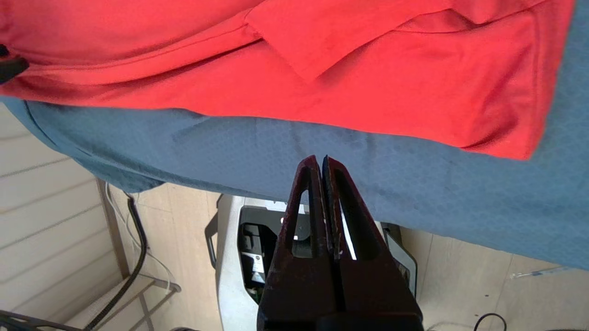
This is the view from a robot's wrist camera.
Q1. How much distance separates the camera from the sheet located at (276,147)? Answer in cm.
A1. I'd estimate 28.9 cm.

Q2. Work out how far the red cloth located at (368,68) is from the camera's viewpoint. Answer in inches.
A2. I'd estimate 8.5 in.

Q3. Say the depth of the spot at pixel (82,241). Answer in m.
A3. Looks like 1.327 m.

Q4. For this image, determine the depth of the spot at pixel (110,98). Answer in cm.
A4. The spot at pixel (110,98) sits about 30.7 cm away.

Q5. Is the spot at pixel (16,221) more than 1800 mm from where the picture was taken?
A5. nope

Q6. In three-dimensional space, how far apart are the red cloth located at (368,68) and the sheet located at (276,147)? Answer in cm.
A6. I'd say 11.5 cm.

